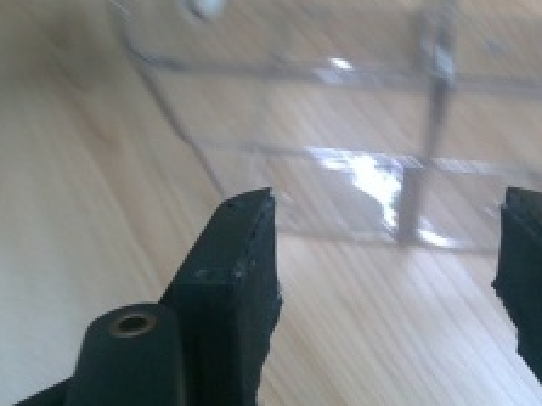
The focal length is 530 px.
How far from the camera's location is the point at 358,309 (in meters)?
0.230

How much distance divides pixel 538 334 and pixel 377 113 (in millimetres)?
203

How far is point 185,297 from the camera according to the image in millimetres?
73

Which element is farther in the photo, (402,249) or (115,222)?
(115,222)

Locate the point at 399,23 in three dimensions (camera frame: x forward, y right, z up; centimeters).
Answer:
(29.5, 7.4, 10.3)

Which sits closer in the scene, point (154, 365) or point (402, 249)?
point (154, 365)

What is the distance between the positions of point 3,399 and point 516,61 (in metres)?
0.295

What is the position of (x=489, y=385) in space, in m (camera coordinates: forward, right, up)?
(0.207, 0.090, -0.075)

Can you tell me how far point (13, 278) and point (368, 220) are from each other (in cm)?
16.8

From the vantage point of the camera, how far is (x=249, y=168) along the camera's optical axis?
10.61 inches

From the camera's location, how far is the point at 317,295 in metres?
0.236

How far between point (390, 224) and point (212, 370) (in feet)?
0.595

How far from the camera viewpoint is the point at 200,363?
7.5 cm

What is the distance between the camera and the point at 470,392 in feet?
0.681

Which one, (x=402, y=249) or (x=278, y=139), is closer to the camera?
(x=402, y=249)

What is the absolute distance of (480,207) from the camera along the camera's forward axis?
240 millimetres

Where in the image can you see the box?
(438,91)

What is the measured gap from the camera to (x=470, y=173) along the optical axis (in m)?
0.249
